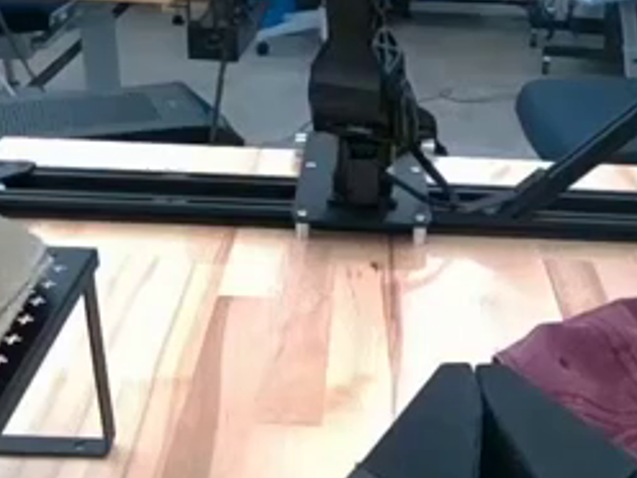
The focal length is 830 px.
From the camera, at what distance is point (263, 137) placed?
312.2cm

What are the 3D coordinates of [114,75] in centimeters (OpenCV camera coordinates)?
(-62.9, -50.9, 269.6)

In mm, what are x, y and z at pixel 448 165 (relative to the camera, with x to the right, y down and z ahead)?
(148, -82, 930)

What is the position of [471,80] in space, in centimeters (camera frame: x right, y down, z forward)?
(74.4, -76.1, 398.4)

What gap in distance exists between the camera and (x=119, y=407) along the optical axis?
1.867ft

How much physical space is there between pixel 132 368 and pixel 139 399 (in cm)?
3.6

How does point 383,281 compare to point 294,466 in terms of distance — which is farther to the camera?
point 383,281

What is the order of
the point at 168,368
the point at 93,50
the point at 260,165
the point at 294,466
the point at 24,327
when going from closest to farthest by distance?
the point at 24,327 < the point at 294,466 < the point at 168,368 < the point at 260,165 < the point at 93,50

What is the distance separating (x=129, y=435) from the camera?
0.545 m

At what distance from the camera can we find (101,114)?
4.961ft

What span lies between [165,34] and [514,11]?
8.244 ft

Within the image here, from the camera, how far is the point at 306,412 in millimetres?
566

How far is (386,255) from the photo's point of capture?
29.81 inches

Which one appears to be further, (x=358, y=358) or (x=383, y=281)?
(x=383, y=281)

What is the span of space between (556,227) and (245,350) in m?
0.339

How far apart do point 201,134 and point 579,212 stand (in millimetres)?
821

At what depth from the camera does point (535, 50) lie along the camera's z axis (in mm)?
4549

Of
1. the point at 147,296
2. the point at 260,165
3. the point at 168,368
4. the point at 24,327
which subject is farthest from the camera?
the point at 260,165

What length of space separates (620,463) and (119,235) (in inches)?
29.22

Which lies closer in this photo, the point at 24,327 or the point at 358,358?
the point at 24,327

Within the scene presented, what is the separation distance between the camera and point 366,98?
0.701 m

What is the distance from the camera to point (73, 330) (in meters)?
0.642

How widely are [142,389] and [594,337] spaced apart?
1.028 ft
